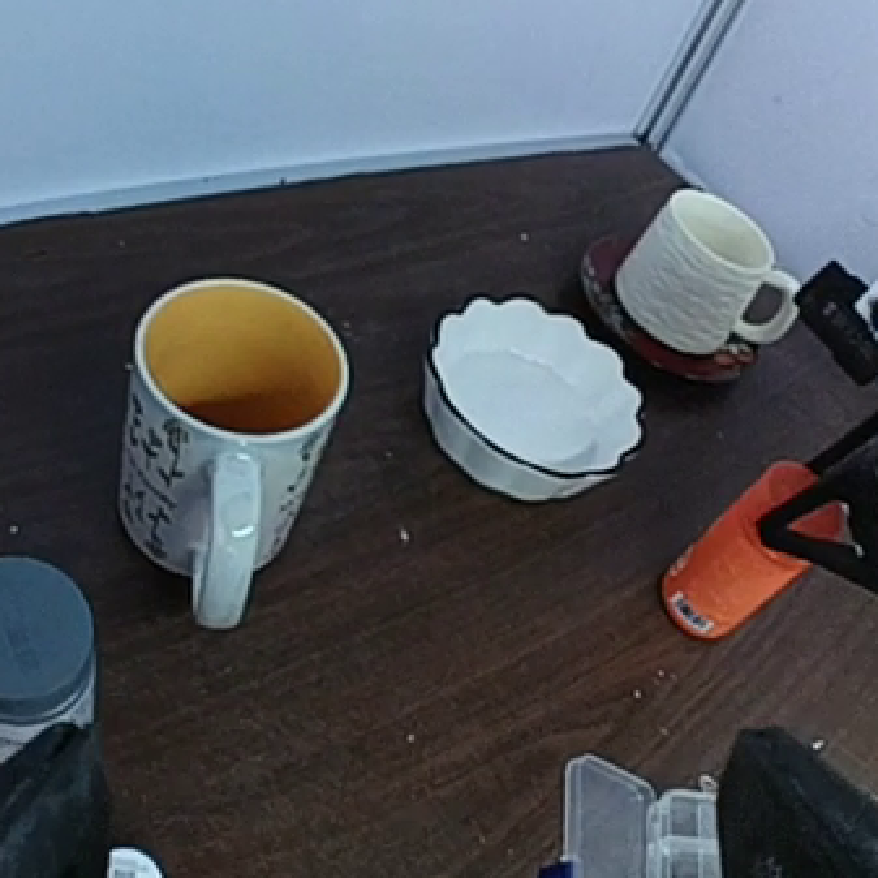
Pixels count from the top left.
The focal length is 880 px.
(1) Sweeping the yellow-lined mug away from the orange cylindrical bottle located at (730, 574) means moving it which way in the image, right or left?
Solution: Left.
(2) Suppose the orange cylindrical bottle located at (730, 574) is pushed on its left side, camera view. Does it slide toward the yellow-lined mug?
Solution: No.
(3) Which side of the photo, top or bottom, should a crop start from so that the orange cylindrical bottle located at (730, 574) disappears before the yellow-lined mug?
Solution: Bottom.
